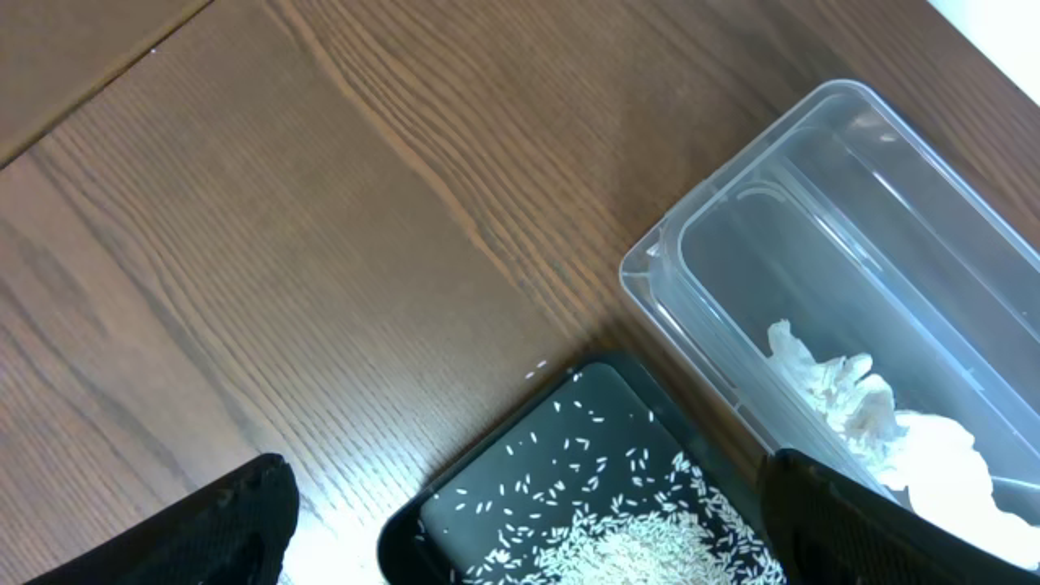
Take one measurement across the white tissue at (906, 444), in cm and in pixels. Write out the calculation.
Real size ≈ 4.9 cm
Edges: (878, 478), (932, 415)
Size in pixels = sqrt((932 - 878)^2 + (478 - 415)^2) = 83 px
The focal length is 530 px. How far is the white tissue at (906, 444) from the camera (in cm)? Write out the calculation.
Distance from the camera = focal length * real size / size in pixels = 530 * 4.9 / 83 = 31.3 cm
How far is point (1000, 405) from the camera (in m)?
0.341
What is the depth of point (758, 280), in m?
0.353
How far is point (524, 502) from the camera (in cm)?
33.3
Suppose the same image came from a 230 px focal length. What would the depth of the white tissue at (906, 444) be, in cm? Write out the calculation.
Distance from the camera = focal length * real size / size in pixels = 230 * 4.9 / 83 = 13.6 cm
